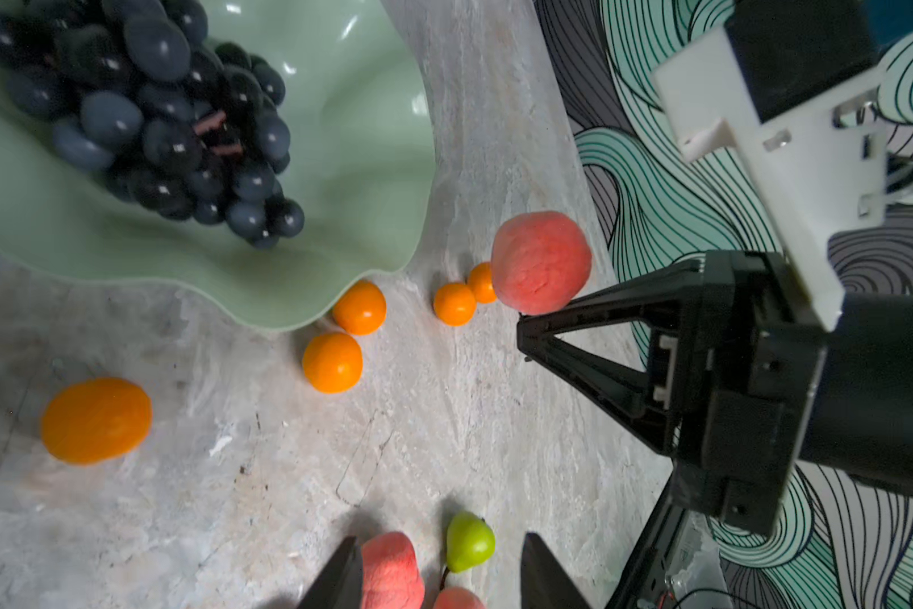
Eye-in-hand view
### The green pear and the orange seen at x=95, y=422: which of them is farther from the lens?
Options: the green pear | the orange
the green pear

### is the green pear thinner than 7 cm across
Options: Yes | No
Yes

